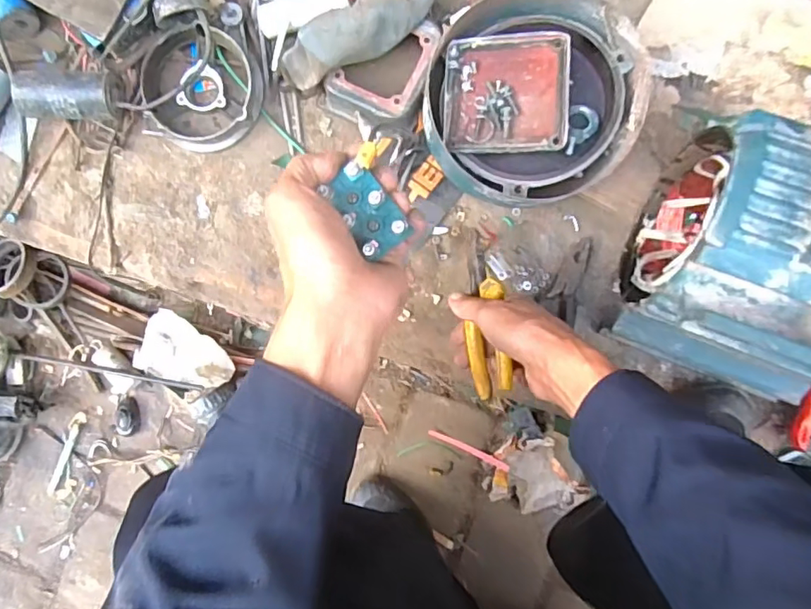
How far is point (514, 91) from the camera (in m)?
0.503
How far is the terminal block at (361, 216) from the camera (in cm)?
33.5
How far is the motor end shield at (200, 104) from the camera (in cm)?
59.7
